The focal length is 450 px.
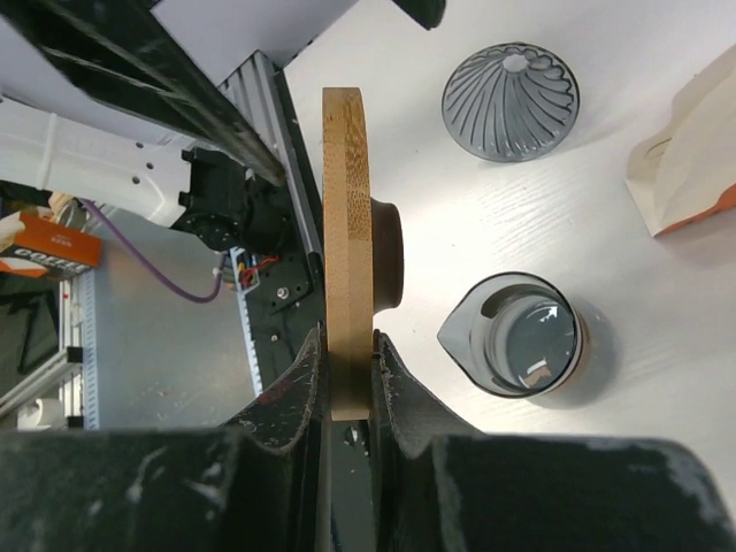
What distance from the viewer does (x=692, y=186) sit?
0.904 ft

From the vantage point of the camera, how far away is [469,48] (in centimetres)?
46.4

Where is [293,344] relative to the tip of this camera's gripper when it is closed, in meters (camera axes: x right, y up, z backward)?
(-0.080, -0.053, -0.361)

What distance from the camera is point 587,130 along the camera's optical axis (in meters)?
0.380

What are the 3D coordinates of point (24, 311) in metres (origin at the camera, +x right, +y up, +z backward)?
(-2.117, -0.193, -2.747)

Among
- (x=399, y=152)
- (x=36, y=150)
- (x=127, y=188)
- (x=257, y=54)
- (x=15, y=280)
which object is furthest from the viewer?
(x=15, y=280)

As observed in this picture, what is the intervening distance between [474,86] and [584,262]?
0.586 feet

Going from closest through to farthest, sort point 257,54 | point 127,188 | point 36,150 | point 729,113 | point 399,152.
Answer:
1. point 729,113
2. point 36,150
3. point 127,188
4. point 399,152
5. point 257,54

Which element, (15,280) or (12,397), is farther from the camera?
(15,280)

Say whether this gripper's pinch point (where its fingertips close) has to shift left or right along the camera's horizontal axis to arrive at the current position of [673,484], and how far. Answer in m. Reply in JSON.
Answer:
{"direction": "right", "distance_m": 0.025}

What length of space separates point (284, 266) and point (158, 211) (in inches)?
6.30

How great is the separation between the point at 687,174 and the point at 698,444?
0.178m

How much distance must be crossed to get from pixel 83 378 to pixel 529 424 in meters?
0.734

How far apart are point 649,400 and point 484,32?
37.6 cm

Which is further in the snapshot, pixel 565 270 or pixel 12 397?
pixel 12 397

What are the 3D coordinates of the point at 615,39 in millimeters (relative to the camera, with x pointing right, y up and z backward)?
(213, 206, -382)

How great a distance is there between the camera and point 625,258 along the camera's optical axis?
1.129 ft

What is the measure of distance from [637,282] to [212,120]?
0.325 m

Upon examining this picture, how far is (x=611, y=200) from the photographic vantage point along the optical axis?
35.8cm

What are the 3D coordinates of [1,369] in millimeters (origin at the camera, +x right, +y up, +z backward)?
(-2244, -551, -2730)

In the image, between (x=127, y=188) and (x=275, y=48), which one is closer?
(x=127, y=188)

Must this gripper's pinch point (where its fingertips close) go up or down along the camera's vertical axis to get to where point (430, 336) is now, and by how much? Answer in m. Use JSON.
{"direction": "down", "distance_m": 0.033}

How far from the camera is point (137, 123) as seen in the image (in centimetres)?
72.8

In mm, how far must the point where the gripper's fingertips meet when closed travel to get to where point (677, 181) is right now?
261

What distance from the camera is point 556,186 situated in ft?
1.264

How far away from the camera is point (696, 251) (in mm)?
319

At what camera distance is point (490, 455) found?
32 mm
